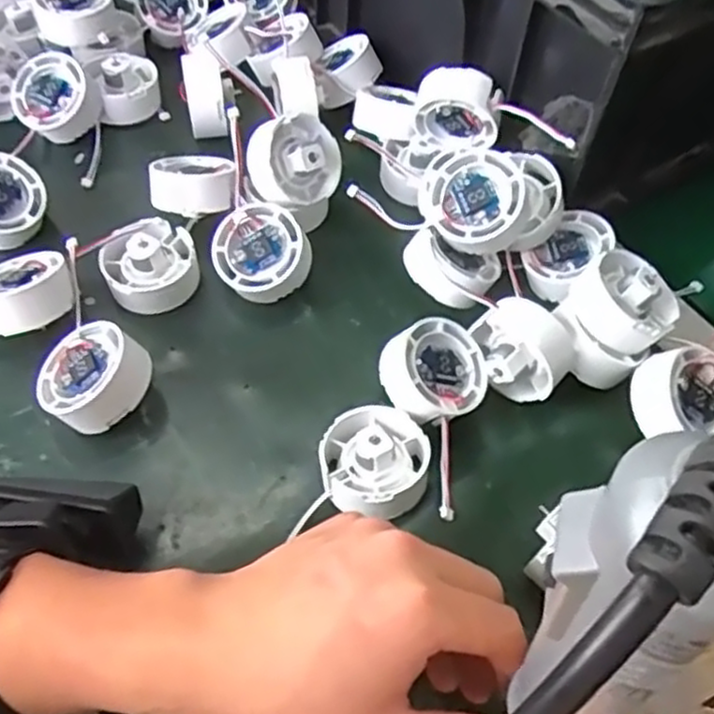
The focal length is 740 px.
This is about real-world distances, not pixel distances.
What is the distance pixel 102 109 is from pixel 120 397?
0.834 ft

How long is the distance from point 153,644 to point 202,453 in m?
0.148

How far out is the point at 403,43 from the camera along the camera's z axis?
0.553 metres

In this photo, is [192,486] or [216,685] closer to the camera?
[216,685]

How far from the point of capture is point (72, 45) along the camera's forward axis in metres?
0.543

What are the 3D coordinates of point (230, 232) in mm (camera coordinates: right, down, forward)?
(-75, -73, 438)

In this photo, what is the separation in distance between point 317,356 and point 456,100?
178 mm

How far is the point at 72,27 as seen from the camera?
1.774 ft

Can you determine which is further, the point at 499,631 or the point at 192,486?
the point at 192,486

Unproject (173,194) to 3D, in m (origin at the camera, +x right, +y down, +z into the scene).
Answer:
(-0.113, -0.100, 0.456)

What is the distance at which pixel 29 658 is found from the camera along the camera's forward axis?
260 millimetres

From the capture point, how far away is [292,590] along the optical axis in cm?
26.3

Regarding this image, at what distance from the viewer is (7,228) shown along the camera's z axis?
449mm

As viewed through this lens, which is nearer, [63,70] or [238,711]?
[238,711]

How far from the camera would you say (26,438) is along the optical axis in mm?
390

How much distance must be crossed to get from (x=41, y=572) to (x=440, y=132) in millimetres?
345

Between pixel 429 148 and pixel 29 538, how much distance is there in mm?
338

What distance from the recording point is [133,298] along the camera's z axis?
42.9 centimetres

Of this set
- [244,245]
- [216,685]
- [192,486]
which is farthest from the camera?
[244,245]

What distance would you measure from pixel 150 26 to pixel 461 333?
361 mm

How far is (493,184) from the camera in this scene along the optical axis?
1.375 ft

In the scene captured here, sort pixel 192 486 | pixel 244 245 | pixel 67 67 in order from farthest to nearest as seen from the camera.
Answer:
pixel 67 67 > pixel 244 245 > pixel 192 486

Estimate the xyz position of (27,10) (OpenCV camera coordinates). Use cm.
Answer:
(-24.2, -25.5, 54.6)
